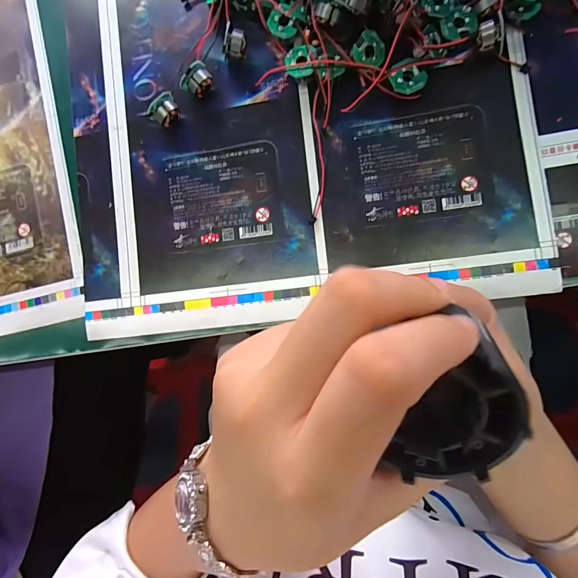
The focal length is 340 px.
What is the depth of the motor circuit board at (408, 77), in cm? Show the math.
Opposite edges: (388, 77), (427, 77)
Physical span ≈ 2.3 cm
Span in the image = 427 - 388 = 39 px
Distance = focal length * physical span / span in the image = 340 * 2.3 / 39 = 20.1 cm
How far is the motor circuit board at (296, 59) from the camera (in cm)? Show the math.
Opposite edges: (300, 45), (299, 78)
Physical span ≈ 2.1 cm
Span in the image = sqrt((300 - 299)^2 + (78 - 45)^2) = 33 px
Distance = focal length * physical span / span in the image = 340 * 2.1 / 33 = 21.6 cm
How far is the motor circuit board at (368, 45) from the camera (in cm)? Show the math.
Opposite edges: (367, 29), (368, 64)
Physical span ≈ 2.1 cm
Span in the image = sqrt((368 - 367)^2 + (64 - 29)^2) = 35 px
Distance = focal length * physical span / span in the image = 340 * 2.1 / 35 = 20.4 cm
